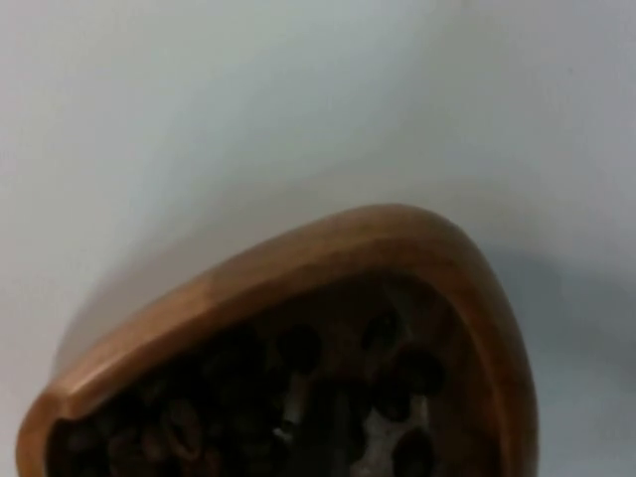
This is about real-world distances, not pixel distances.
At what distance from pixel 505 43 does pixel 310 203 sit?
4.7 cm

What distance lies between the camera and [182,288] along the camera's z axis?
10.1 cm

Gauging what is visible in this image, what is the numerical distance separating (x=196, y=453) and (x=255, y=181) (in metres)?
0.052

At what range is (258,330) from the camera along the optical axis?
0.370 feet

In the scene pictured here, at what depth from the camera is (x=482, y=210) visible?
11.9 centimetres

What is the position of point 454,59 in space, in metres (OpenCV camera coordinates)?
(0.026, -0.037, 0.114)

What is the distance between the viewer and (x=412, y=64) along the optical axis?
114mm

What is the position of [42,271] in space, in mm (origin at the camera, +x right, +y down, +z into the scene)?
(-54, 3, 120)

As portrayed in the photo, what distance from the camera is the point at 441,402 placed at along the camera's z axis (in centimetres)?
11.0

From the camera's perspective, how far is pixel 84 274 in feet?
0.395

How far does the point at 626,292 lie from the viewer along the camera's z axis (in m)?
0.122

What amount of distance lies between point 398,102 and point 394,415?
5.9 cm

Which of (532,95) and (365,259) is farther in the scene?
(532,95)

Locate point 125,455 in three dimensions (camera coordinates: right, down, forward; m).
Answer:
(-0.034, 0.036, 0.109)

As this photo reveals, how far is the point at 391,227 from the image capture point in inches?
3.74

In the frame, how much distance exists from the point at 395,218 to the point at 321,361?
0.034 m

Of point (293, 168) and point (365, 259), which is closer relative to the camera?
point (365, 259)

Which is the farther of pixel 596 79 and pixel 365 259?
pixel 596 79

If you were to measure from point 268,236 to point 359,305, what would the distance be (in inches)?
0.91

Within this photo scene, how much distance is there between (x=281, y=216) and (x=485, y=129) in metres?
0.042

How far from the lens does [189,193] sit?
0.387 ft
